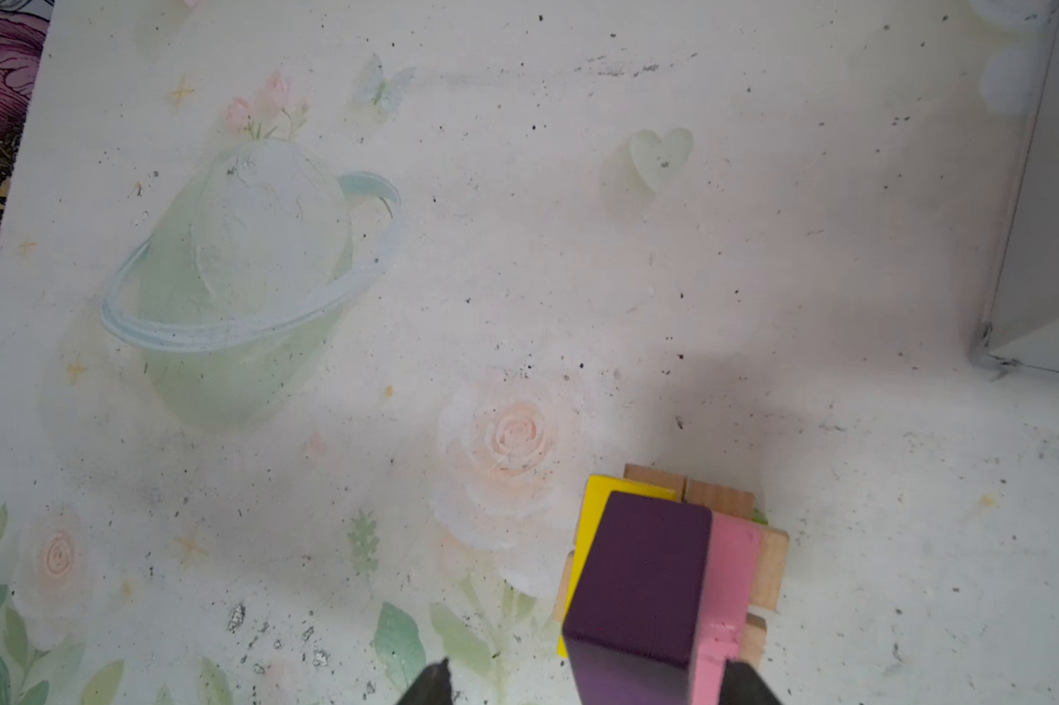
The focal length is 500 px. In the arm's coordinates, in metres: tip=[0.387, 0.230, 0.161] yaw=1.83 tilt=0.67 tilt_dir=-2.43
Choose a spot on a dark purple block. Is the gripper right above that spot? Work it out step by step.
Dark purple block: at (639, 598)
Where the gripper would land: (605, 660)
Gap right in the picture ≈ 0.006 m
Gap up in the picture ≈ 0.011 m
Picture right, in the arm's axes = (cos(yaw), sin(yaw)) = (cos(1.83), sin(1.83)) = (-0.256, 0.967)
Picture up, in the arm's axes = (-sin(yaw), cos(yaw)) = (-0.967, -0.256)
Move = gap right × picture right + gap up × picture up = 0.006 × (-0.256, 0.967) + 0.011 × (-0.967, -0.256) = (-0.012, 0.003) m
Target = tip + move = (0.387, 0.230) + (-0.012, 0.003) = (0.375, 0.233) m
Distance to move = √((-0.012)² + 0.003²) = 0.012 m
Lined up (within 0.02 m)? 0.012 < 0.02, so yes
